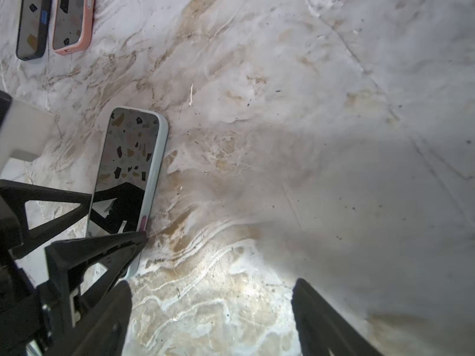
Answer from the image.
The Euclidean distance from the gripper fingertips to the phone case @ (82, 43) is 296 millimeters.
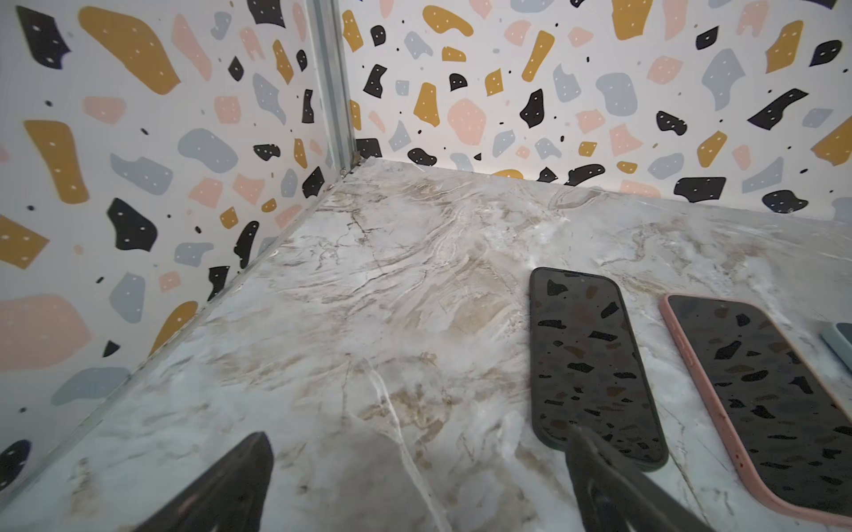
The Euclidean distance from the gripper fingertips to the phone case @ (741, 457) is 203 millimeters.
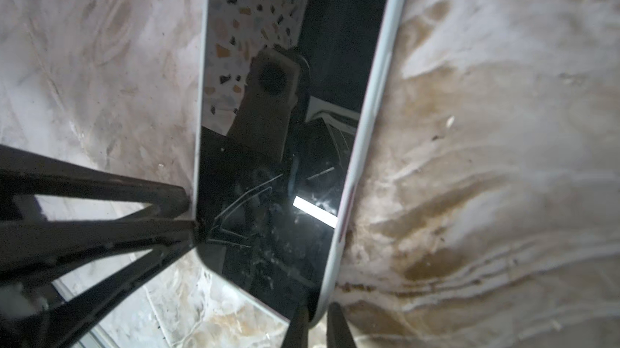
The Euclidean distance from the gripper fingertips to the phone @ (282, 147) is 62 millimeters.
